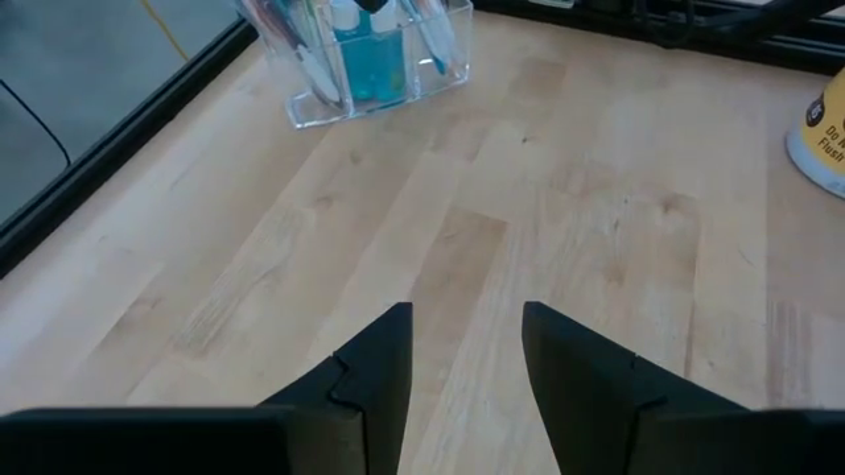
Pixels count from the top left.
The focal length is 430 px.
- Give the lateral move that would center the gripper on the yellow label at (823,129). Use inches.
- From here, 11.8 inches to the right.
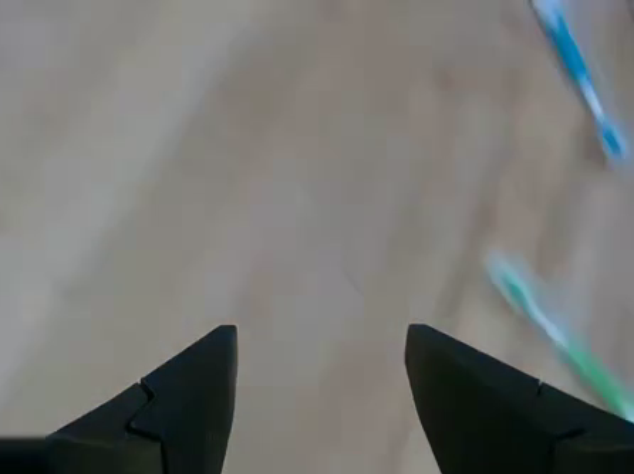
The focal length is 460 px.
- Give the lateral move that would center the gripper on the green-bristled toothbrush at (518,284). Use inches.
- From here, 5.6 inches to the right.
